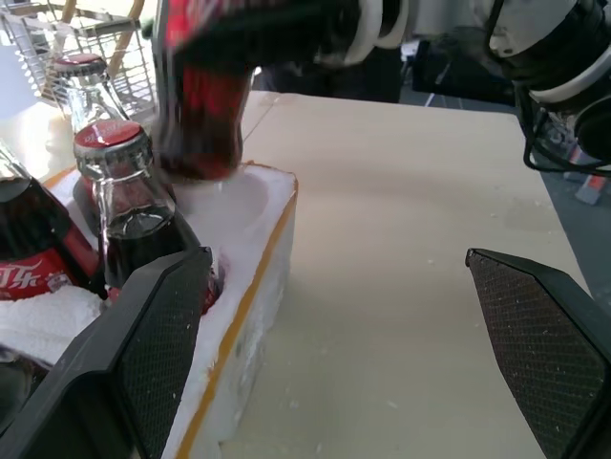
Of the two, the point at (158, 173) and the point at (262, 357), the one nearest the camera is the point at (158, 173).
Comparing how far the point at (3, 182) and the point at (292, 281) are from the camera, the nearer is the point at (3, 182).
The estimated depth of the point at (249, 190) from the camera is 27.5 cm.
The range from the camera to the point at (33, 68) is 55.7 cm.
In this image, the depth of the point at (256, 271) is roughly 21.1 cm.
